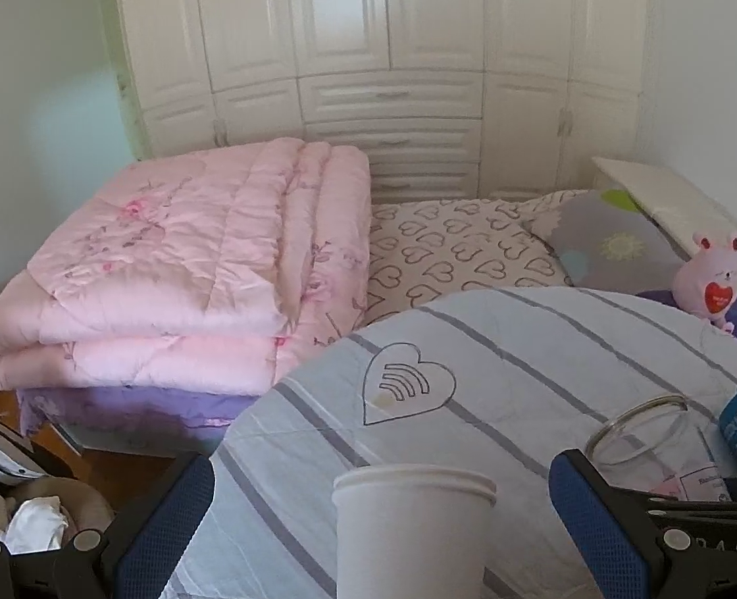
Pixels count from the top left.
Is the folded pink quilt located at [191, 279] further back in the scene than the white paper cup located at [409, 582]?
Yes.
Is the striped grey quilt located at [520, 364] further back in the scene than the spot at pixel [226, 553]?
Yes.
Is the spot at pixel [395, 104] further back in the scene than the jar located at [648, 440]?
Yes.
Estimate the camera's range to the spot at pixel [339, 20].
About 137.2 centimeters.
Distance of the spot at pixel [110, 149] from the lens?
About 229.1 centimeters.
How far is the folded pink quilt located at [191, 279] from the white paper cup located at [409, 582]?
About 66.6 centimeters.
